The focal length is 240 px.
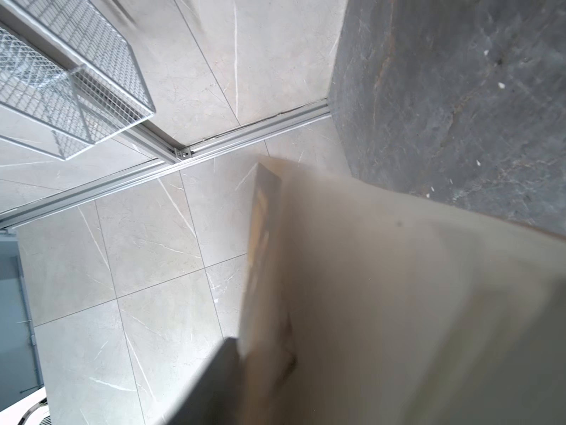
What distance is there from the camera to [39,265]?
0.675 metres

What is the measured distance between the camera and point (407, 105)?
0.860 ft

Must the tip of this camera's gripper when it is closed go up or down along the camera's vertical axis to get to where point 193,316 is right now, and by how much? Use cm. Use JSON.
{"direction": "down", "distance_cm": 20.4}

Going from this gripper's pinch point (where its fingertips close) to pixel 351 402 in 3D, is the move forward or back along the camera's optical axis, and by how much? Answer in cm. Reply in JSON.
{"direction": "back", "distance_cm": 3.2}

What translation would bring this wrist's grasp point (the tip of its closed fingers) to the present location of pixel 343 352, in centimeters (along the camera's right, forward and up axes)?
(2.6, 1.5, -1.1)

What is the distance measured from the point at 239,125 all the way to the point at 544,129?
0.582 meters

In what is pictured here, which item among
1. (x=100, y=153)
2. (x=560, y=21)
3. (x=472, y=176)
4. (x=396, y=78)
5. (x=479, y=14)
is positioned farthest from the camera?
(x=100, y=153)

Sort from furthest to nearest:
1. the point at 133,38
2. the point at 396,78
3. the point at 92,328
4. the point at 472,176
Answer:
1. the point at 92,328
2. the point at 133,38
3. the point at 396,78
4. the point at 472,176

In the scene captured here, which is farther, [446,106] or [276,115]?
[276,115]

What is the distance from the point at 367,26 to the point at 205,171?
1.641 feet

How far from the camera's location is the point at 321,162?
636 mm

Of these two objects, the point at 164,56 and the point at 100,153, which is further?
the point at 100,153

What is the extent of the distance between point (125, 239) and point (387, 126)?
0.688m

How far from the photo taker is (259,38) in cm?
38.0

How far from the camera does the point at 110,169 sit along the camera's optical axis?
61.8 centimetres

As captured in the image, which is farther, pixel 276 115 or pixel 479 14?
pixel 276 115

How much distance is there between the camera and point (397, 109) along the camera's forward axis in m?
0.285

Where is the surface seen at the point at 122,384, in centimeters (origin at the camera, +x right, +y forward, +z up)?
(-41.4, 62.9, -41.7)

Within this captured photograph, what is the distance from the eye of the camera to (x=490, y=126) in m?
0.171

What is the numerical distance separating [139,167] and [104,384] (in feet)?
1.766

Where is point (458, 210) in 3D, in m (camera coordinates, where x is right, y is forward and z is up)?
(0.169, 0.222, 0.001)

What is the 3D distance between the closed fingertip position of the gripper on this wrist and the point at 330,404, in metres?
0.024

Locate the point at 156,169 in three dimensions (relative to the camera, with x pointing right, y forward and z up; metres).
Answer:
(-0.338, 0.652, 0.109)

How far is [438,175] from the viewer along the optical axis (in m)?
0.246

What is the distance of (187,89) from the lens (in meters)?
0.442

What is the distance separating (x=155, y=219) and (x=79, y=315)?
12.24 inches

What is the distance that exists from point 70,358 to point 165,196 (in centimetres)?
47.0
